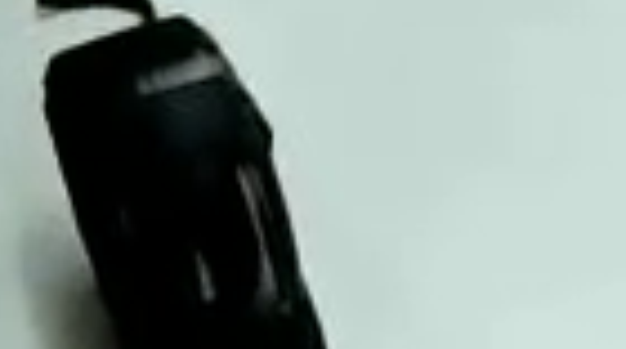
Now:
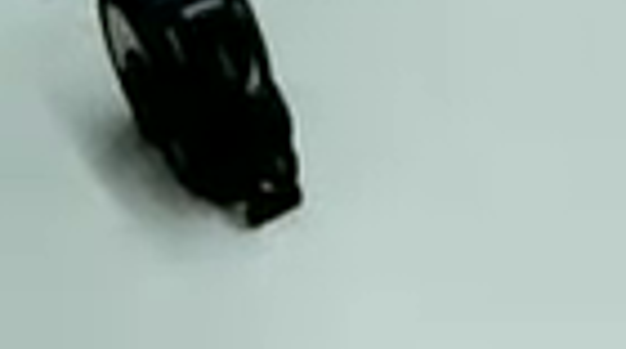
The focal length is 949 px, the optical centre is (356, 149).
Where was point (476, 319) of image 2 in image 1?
out of view
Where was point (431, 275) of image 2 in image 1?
out of view
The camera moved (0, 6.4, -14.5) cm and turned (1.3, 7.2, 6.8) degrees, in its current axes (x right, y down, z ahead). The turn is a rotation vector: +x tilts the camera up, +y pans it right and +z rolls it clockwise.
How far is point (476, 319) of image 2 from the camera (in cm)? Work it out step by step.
In image 1: out of view, so can't triangulate
Estimated depth ≈ 30.4 cm
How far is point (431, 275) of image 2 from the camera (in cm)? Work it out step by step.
In image 1: out of view, so can't triangulate
Estimated depth ≈ 32.0 cm
